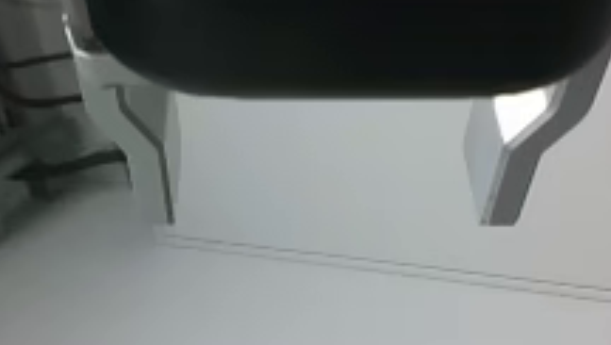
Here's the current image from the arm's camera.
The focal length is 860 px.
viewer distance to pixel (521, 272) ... 1.53 m
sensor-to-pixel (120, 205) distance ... 2.03 m
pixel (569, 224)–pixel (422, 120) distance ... 0.30 m
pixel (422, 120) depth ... 1.46 m
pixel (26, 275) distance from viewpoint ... 1.79 m
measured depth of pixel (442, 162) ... 1.49 m
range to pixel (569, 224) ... 1.46 m
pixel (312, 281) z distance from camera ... 1.64 m
